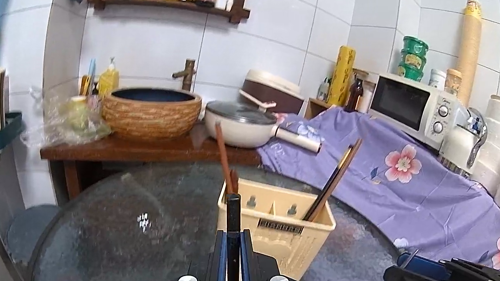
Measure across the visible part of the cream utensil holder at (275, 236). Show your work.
Actual size ≈ 13.2 cm
Edge pixels: (239, 194), (320, 249)
Size in the image = √((320 − 239)² + (249 − 194)²) = 98 px
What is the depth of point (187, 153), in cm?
76.3
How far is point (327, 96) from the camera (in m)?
1.228
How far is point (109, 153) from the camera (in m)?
0.678
